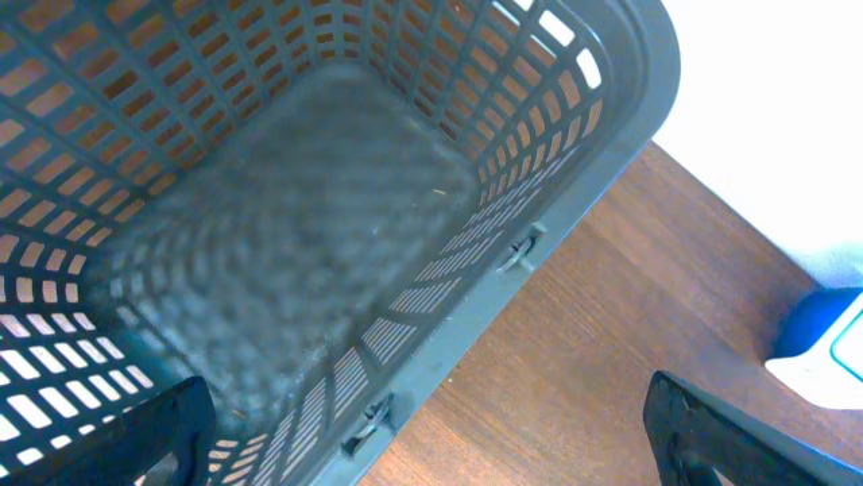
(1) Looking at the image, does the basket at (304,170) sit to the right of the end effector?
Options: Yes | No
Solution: No
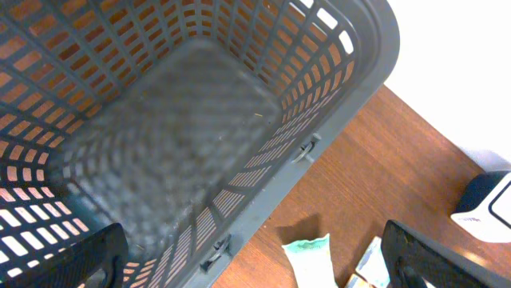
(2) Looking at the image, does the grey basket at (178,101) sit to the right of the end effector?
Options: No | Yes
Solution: No
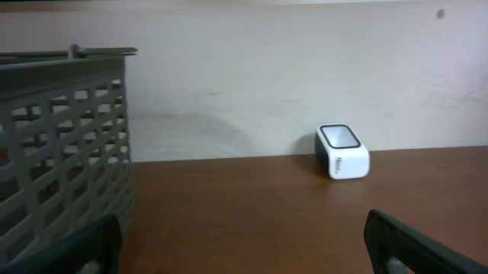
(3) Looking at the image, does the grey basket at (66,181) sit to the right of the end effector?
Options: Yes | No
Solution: No
